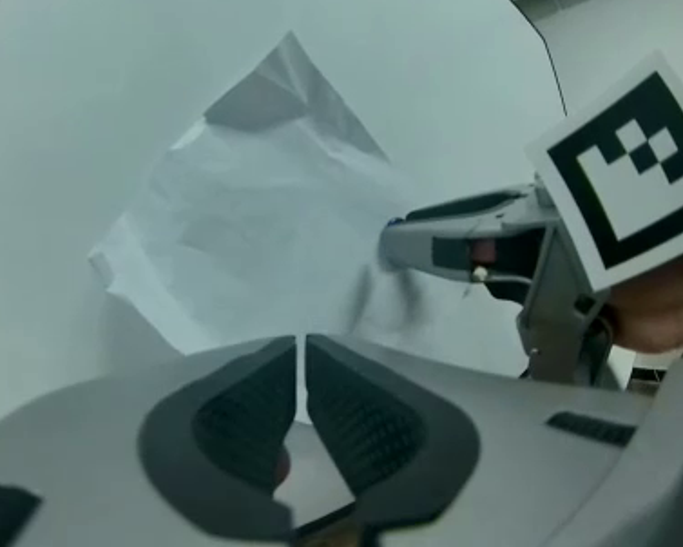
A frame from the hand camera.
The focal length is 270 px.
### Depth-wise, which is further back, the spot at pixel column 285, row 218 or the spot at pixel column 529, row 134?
spot at pixel column 529, row 134

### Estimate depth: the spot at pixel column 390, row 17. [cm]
20.6

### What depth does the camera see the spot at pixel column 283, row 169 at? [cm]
16.4

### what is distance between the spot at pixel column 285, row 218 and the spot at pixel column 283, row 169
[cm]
3.2

